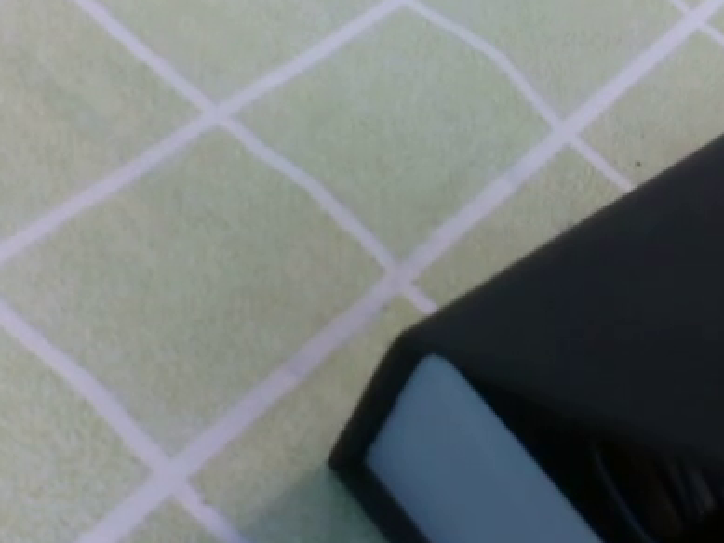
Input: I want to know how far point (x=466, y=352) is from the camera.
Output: 11.6 cm
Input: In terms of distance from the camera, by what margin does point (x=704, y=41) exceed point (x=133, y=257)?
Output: 6.1 cm
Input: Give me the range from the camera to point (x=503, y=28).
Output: 21.0 cm
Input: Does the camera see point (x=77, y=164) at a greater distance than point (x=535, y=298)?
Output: Yes
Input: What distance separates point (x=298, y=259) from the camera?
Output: 17.0 cm
